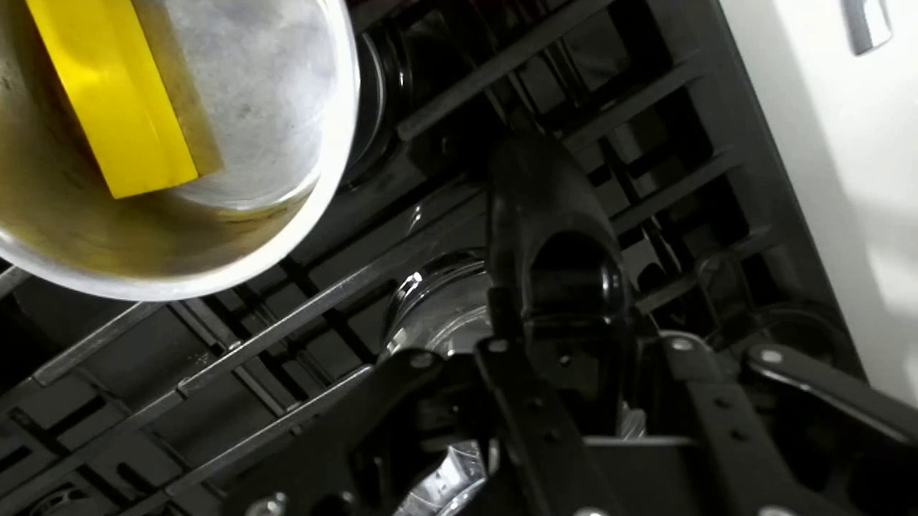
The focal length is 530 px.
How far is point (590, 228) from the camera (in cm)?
16.0
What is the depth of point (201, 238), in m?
0.233
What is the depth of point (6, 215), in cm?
18.8
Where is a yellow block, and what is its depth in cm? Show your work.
Pixel: (118, 94)
Edges: (71, 105), (157, 69)
Size in pixels = √((157 − 71)² + (105 − 69)²) = 93 px
Actual size ≈ 3.7 cm
Depth = focal length × actual size ÷ size in pixels = 530 × 3.7 ÷ 93 = 21.1 cm
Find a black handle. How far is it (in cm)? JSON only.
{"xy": [534, 187], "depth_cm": 18.2}
